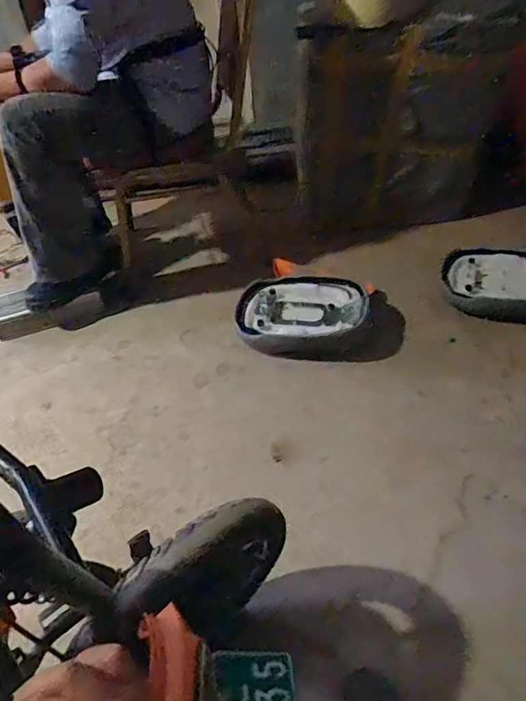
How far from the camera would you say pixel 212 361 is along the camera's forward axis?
141.6 centimetres

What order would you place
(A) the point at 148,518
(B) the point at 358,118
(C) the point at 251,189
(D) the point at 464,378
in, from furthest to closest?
1. (C) the point at 251,189
2. (D) the point at 464,378
3. (B) the point at 358,118
4. (A) the point at 148,518

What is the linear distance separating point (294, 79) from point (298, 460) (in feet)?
3.850

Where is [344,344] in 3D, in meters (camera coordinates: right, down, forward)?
(0.224, -0.018, 1.364)

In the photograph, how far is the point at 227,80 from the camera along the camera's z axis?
5.066 feet

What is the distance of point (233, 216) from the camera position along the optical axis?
1.913 metres

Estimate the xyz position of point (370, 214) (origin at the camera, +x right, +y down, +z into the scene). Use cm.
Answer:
(32.9, -41.7, 152.0)

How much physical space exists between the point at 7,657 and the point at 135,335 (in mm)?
1265

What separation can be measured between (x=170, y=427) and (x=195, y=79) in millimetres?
1024

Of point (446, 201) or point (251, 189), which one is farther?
point (251, 189)

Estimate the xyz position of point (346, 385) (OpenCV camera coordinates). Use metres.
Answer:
(0.223, 0.092, 1.327)

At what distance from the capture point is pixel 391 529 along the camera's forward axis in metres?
1.054

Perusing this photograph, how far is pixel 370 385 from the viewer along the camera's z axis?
128.9cm

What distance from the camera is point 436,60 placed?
1.129 meters

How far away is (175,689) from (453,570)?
0.719m

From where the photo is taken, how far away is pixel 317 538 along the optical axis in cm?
108.5

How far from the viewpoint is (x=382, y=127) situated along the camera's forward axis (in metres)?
1.301

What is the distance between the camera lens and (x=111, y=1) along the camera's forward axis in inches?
47.89

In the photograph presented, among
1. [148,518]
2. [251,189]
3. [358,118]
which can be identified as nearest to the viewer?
[148,518]

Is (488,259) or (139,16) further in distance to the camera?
(488,259)

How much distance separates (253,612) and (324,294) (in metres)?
0.902

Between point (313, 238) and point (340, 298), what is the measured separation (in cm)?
41.4
